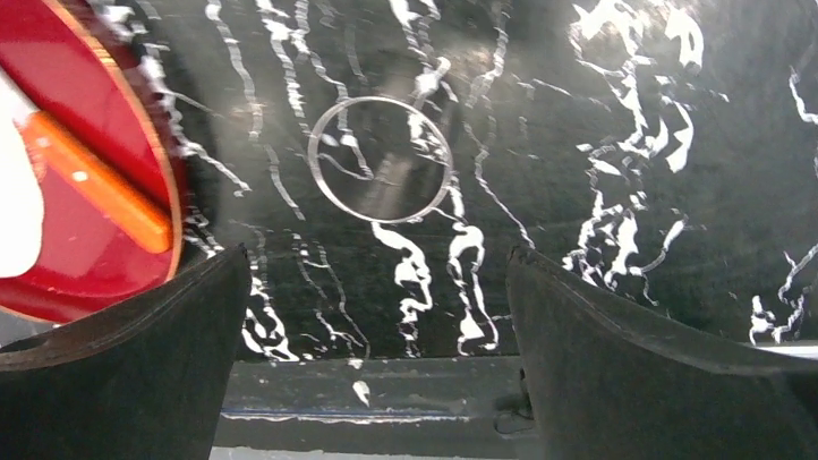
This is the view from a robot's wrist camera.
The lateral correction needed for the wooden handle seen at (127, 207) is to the left.
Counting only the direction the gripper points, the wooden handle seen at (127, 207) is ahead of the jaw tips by eleven centimetres.
